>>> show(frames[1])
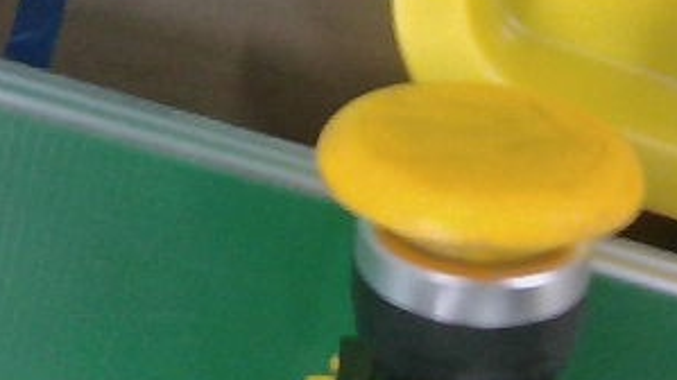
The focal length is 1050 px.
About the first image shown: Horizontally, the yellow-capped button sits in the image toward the right.
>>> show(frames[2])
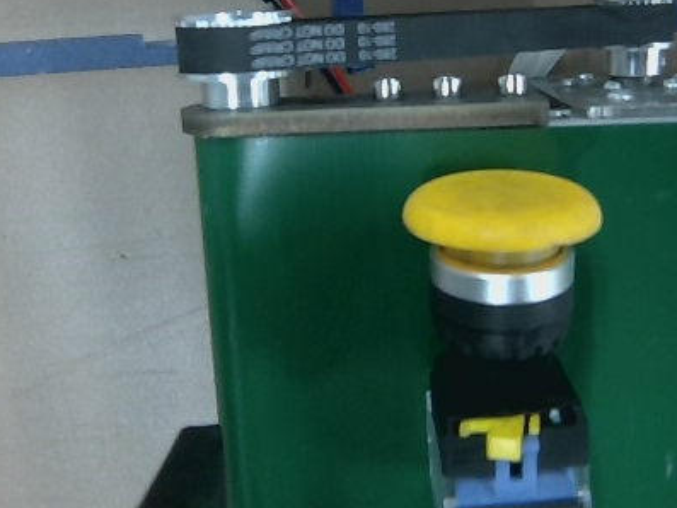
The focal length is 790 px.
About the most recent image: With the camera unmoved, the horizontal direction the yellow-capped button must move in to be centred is left.
